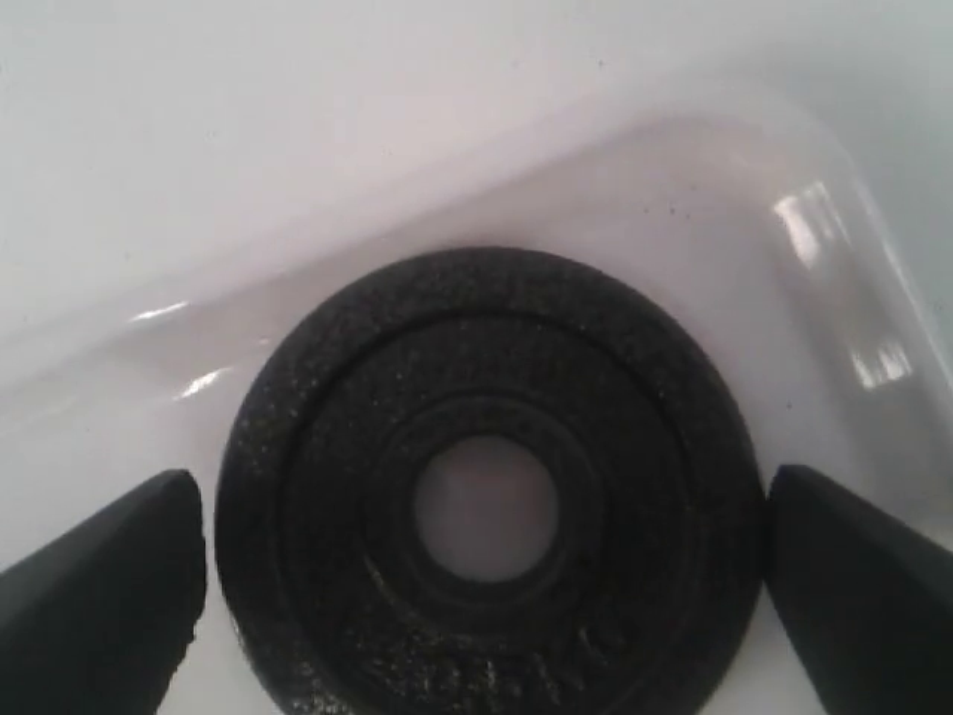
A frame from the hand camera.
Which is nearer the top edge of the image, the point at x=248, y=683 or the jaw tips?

The jaw tips.

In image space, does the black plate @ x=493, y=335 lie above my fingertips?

Yep.

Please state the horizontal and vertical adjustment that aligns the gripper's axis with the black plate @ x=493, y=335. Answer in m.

0.001 right; 0.027 up

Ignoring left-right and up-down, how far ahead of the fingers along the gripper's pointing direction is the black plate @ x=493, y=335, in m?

0.014

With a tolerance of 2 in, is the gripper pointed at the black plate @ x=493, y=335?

Yep.

